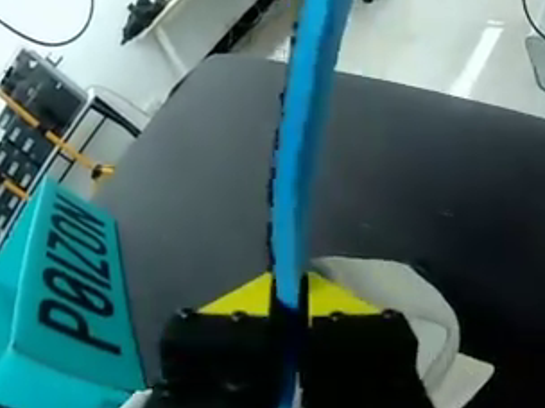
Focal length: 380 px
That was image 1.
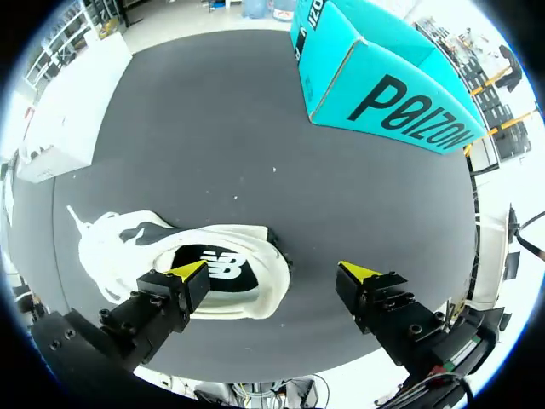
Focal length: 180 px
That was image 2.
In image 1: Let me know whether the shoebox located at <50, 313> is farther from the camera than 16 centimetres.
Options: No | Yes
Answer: Yes
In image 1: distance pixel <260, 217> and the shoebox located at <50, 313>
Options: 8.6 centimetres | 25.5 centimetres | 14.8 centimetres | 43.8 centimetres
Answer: 25.5 centimetres
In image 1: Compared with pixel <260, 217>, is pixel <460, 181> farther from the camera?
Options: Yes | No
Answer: No
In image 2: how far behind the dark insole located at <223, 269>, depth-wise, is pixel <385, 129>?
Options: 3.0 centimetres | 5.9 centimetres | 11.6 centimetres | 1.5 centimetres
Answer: 5.9 centimetres
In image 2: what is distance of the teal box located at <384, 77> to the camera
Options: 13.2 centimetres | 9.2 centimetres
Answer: 13.2 centimetres
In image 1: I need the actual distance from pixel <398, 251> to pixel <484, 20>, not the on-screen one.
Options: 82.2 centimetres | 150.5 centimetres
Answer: 150.5 centimetres
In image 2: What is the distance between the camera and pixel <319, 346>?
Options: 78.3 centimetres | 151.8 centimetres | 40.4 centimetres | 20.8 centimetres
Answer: 20.8 centimetres
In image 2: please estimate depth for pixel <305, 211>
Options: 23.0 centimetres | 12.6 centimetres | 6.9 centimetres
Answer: 23.0 centimetres
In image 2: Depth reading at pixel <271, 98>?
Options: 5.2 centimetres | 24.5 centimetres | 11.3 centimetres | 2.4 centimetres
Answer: 24.5 centimetres
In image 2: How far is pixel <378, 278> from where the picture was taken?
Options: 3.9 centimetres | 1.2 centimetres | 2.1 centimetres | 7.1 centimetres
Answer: 7.1 centimetres
